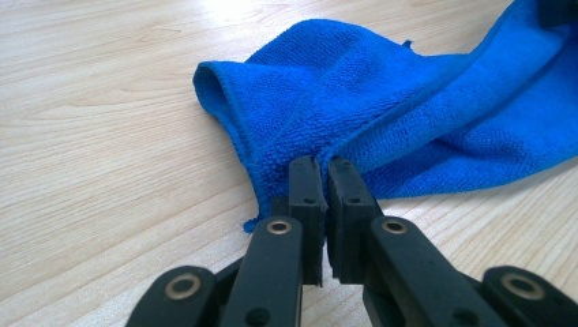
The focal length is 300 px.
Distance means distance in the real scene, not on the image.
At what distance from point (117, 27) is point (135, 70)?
0.199 feet

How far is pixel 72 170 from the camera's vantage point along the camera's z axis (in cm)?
15.0

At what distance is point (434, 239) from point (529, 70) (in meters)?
0.127

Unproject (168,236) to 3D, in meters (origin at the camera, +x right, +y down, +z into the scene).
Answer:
(-0.054, 0.033, 0.132)

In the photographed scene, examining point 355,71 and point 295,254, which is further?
point 355,71

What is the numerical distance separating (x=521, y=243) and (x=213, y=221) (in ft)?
0.477

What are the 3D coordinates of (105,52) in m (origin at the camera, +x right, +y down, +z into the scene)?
(-0.132, -0.080, 0.211)

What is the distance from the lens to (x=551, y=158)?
0.154 meters

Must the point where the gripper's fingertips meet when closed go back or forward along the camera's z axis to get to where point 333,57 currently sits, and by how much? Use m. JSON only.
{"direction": "forward", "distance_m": 0.037}

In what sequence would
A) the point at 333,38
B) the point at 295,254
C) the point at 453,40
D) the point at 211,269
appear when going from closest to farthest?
the point at 295,254
the point at 211,269
the point at 333,38
the point at 453,40

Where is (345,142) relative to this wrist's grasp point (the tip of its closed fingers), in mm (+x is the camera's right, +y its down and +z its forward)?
(12, -16, 1)

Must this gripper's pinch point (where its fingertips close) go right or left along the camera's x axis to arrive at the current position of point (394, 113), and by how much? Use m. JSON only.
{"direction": "right", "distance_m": 0.035}

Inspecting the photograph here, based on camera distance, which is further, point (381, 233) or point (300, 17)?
point (300, 17)

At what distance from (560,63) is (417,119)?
155 mm

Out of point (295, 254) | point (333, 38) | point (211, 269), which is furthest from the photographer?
point (333, 38)

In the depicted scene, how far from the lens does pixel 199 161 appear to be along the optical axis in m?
0.158

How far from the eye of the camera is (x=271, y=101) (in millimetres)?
135

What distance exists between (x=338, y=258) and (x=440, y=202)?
3.56 inches

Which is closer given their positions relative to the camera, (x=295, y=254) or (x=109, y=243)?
(x=295, y=254)

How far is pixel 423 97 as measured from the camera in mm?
136

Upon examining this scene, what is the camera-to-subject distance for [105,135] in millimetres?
165

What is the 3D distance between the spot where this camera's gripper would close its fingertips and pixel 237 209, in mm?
47

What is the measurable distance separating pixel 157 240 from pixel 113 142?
0.067 metres

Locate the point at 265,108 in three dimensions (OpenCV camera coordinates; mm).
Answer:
(-11, -25, 133)

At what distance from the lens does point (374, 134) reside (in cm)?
12.4

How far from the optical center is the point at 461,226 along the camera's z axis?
142mm

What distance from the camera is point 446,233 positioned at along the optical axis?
0.140m
